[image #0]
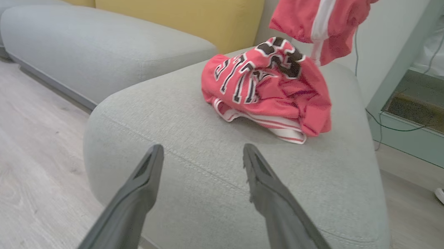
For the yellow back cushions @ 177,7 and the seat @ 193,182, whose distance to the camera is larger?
The yellow back cushions.
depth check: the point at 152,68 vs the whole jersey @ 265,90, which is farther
The point at 152,68.
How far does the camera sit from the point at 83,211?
52.6 cm.
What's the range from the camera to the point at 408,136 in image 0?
114.5 cm.
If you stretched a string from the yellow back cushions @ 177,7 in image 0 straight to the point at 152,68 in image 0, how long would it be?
64.8 cm.
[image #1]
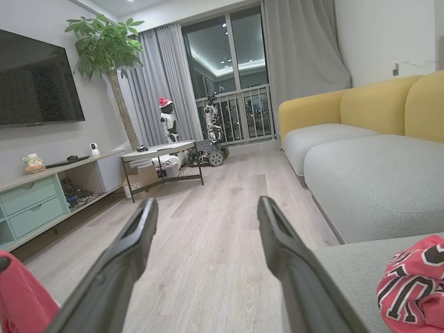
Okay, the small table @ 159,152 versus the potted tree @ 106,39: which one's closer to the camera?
The small table.
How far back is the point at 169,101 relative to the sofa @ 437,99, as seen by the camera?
231.8 cm.
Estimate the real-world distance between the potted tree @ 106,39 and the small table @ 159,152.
169.6 cm.
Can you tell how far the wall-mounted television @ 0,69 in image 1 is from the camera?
173.9 cm.
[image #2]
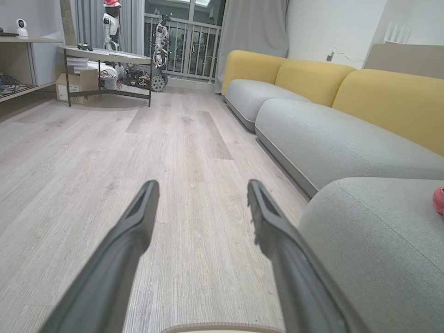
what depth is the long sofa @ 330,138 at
105.6 cm.
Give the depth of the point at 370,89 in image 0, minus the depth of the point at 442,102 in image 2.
17.6 cm.
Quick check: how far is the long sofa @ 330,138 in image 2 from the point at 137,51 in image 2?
320.3 cm.
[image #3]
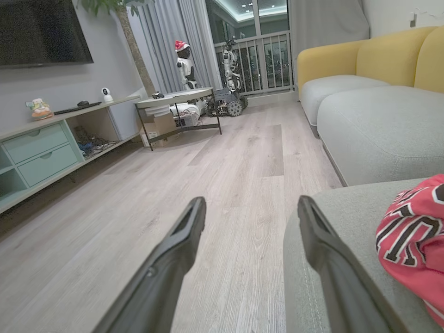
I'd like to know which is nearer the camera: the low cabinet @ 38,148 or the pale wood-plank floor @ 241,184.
The pale wood-plank floor.
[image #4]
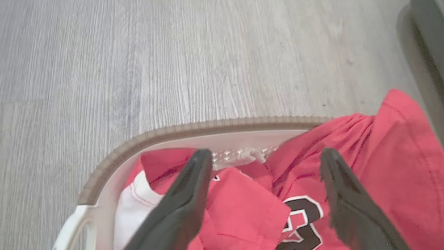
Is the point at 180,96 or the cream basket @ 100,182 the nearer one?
The cream basket @ 100,182.
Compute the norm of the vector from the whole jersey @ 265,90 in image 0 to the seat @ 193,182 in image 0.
17.0 cm.
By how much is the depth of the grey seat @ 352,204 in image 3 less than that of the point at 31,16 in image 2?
145.0 cm.
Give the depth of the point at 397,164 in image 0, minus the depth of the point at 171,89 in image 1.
-282.6 cm.
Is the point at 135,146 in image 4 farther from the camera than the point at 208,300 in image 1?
No.
